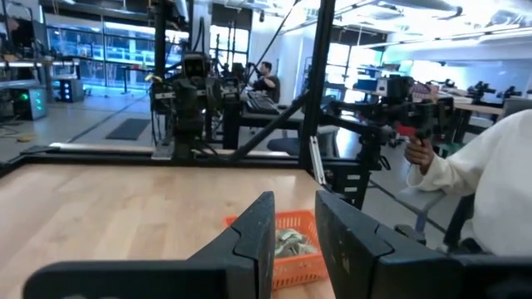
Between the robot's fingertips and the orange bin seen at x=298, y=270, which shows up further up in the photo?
The robot's fingertips.

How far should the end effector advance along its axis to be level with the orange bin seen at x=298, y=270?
Roughly 0.180 m.

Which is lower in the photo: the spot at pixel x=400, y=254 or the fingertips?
The spot at pixel x=400, y=254.

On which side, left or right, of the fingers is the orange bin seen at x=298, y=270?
Right.

